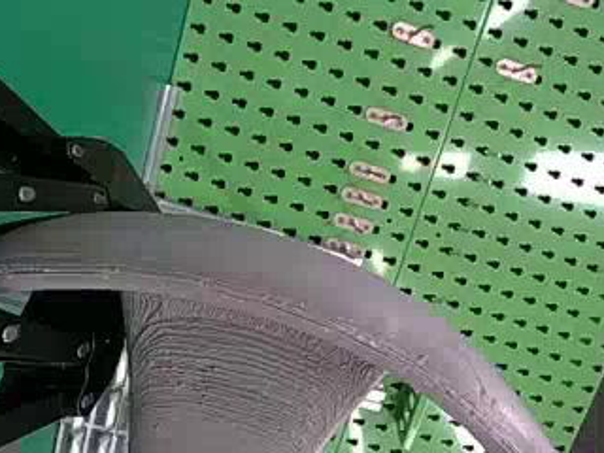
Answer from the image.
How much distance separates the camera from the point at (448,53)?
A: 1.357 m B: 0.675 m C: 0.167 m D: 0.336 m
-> B: 0.675 m
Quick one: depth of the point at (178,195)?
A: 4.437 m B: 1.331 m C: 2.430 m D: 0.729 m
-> D: 0.729 m
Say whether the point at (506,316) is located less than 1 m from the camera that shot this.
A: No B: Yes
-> B: Yes
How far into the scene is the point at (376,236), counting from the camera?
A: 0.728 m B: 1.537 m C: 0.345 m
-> A: 0.728 m
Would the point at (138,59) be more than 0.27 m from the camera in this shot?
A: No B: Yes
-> B: Yes
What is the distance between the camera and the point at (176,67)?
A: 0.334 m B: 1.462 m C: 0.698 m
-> C: 0.698 m
